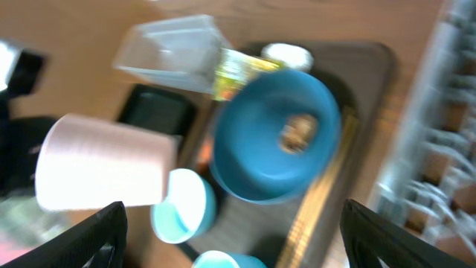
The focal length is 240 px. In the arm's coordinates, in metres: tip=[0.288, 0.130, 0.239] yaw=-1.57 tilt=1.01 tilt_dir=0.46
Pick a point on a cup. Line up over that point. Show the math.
Cup: at (182, 216)
Going straight down, the gripper lands at: (357, 236)
Gap right in the picture ≈ -0.287 m
Gap up in the picture ≈ 0.038 m
Picture right, in the arm's axes = (cos(yaw), sin(yaw)) = (cos(-1.57), sin(-1.57)) = (0.001, -1.000)
Picture up, in the arm's axes = (-sin(yaw), cos(yaw)) = (1.000, 0.001)
Move = gap right * picture right + gap up * picture up = -0.287 * (0.001, -1.000) + 0.038 * (1.000, 0.001) = (0.038, 0.287) m
Target = tip + move = (0.288, 0.130) + (0.038, 0.287) = (0.326, 0.417) m
Length of the move = sqrt(0.038^2 + 0.287^2) = 0.290 m
Lined up before moving (within 0.02 m)? 0.290 >= 0.02, so no
